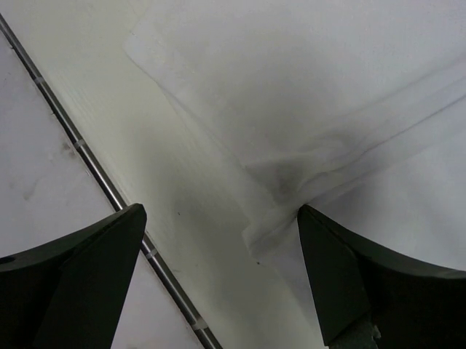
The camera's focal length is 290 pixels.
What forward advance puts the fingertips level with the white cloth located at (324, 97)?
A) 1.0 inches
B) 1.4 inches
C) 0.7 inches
B) 1.4 inches
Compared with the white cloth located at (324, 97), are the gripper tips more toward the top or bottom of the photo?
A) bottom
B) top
A) bottom
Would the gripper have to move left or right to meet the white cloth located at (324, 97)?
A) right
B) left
A) right
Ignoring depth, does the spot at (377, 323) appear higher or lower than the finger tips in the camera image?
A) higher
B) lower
B) lower
